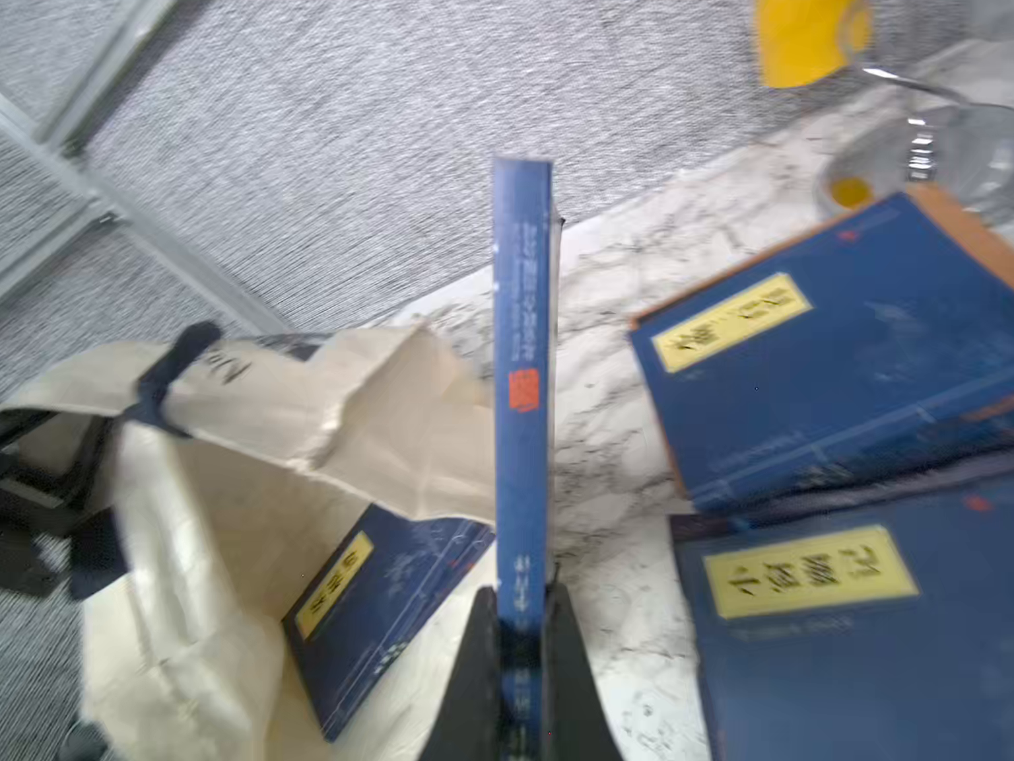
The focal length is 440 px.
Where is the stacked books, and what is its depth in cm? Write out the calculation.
Location: (862, 364)
Endpoints: (834, 221), (918, 464)
Apparent size = √((918 - 834)² + (464 - 221)²) = 257 px
Actual size ≈ 15.0 cm
Depth = focal length · actual size / apparent size = 440 · 15.0 / 257 = 25.7 cm
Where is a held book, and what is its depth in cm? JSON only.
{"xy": [522, 393], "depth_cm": 7.3}
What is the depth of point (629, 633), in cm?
31.0
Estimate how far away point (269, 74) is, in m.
0.566
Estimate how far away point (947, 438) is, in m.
0.230
